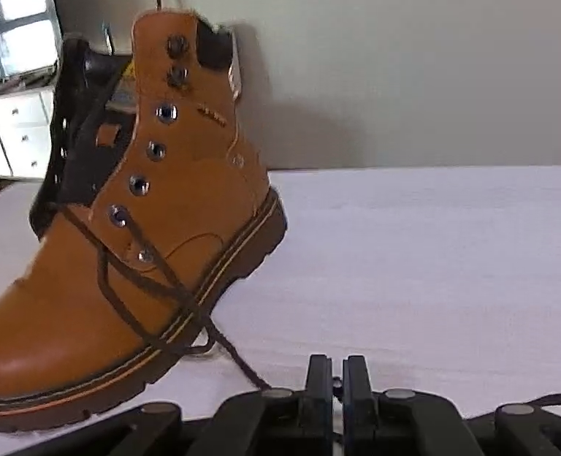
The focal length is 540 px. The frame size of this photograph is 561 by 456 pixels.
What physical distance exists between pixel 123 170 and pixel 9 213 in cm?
38.3

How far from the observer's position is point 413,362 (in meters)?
0.247

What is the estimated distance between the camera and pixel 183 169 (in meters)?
0.309

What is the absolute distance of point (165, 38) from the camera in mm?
283

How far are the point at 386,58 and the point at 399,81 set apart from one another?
8.2cm

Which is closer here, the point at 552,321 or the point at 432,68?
the point at 552,321

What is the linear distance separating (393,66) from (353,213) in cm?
129.8

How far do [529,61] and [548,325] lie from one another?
1.317 meters

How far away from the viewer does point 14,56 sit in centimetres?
245.4

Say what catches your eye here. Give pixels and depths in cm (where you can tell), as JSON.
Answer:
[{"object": "lace", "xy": [229, 355]}, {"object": "table", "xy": [513, 260], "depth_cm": 30.0}]

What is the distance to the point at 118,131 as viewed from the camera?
1.037ft

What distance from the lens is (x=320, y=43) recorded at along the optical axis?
166.8 cm

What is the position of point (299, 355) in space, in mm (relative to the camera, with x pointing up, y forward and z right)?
(-65, 271, 9)

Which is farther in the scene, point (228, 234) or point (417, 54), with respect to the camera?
point (417, 54)

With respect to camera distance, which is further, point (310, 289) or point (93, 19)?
point (93, 19)

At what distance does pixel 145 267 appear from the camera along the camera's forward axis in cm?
29.2

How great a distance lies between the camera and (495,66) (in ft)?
4.578

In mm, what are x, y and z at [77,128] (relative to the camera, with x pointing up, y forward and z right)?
(64, 327, -131)
